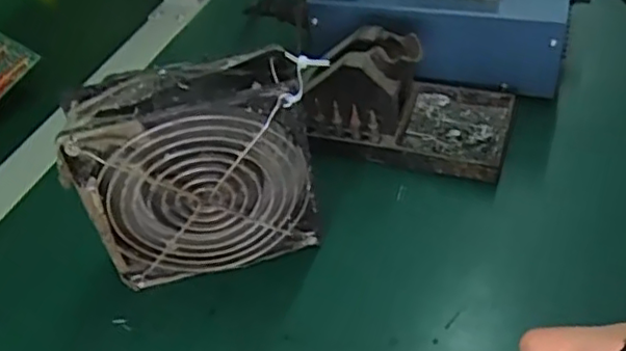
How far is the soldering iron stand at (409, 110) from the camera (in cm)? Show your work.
Edges: (307, 80), (510, 123)
Physical span ~ 13.9 cm
Span in the image = sqrt((510 - 307)**2 + (123 - 80)**2) = 208 px
Focal length ~ 670 px
Depth = focal length * physical span / span in the image = 670 * 13.9 / 208 = 44.8 cm
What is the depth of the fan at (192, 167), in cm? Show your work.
Edges: (58, 169), (312, 169)
Physical span ~ 14.2 cm
Span in the image = 312 - 58 = 254 px
Depth = focal length * physical span / span in the image = 670 * 14.2 / 254 = 37.5 cm
